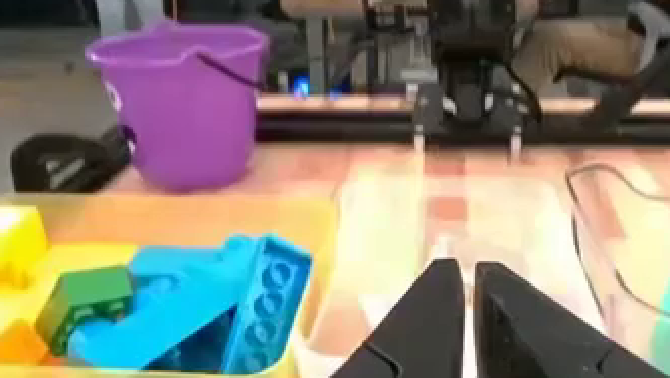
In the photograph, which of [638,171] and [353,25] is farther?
[353,25]

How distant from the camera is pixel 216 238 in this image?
0.485m

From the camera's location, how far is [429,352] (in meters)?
0.072

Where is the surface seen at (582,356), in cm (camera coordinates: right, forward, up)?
(2.7, 6.9, -1.8)

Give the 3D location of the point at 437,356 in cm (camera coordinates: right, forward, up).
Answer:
(1.1, 7.1, -1.8)

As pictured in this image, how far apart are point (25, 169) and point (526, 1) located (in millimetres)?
511

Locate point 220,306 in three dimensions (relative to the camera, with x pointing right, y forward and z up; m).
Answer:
(-0.059, 0.355, -0.062)

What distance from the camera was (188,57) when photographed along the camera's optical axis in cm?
59.1

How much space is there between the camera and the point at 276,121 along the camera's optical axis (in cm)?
80.1

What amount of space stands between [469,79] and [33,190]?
46.3 cm

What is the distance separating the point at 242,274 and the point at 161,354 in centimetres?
6.5

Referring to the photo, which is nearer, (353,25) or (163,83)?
(163,83)

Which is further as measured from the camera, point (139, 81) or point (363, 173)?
point (363, 173)

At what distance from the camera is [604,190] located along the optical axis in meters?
0.598

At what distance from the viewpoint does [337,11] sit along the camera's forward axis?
6.662 ft

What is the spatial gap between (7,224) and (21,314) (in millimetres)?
100

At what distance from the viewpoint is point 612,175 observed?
630mm

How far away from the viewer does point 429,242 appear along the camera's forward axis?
529 millimetres

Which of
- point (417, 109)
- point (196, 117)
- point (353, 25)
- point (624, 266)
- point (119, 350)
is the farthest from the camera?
point (353, 25)

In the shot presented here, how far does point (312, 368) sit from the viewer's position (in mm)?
279

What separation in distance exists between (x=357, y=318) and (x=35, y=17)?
5312 mm

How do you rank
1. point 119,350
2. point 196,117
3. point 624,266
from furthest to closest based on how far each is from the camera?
point 196,117 → point 624,266 → point 119,350

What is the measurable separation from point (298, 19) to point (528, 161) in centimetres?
155.5
